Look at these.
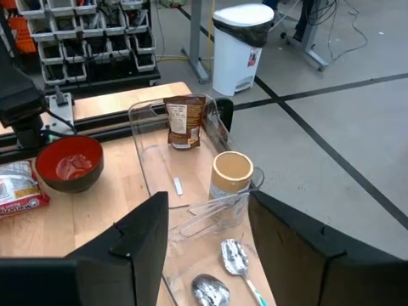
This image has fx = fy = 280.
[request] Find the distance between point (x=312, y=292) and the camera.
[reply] 6.6 centimetres.
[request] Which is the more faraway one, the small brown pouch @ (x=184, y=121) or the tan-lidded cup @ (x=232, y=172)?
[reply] It would be the small brown pouch.
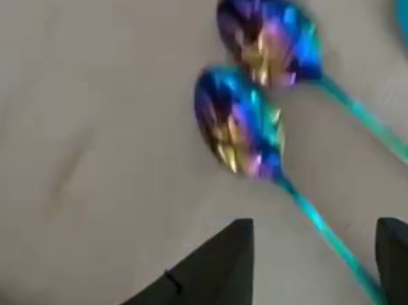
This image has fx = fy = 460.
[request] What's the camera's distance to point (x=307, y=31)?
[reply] I'd say 18.3 centimetres.
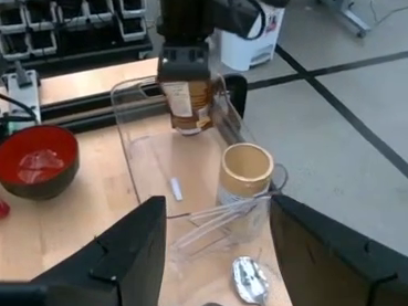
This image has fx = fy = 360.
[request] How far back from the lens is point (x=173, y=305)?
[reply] Roughly 39.9 centimetres.
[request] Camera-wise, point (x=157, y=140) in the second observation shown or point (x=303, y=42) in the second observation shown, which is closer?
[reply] It looks like point (x=303, y=42) in the second observation shown is nearer.
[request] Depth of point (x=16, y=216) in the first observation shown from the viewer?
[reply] That's 44.0 centimetres.
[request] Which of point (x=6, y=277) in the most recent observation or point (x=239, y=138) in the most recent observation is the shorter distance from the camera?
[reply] It looks like point (x=6, y=277) in the most recent observation is nearer.
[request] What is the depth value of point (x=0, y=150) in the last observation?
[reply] I'd estimate 46.8 centimetres.
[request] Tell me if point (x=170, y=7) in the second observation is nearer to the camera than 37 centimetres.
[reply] Yes
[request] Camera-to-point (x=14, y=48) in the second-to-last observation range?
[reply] Estimated at 22.9 centimetres.
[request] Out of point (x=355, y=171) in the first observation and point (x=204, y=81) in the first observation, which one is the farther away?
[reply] Point (x=204, y=81) in the first observation, by depth.
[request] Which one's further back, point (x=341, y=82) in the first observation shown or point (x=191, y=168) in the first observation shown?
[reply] I think point (x=341, y=82) in the first observation shown.
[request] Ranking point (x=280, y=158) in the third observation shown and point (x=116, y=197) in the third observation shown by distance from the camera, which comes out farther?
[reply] Farther: point (x=280, y=158) in the third observation shown
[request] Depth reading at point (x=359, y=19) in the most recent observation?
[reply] That's 277.1 centimetres.
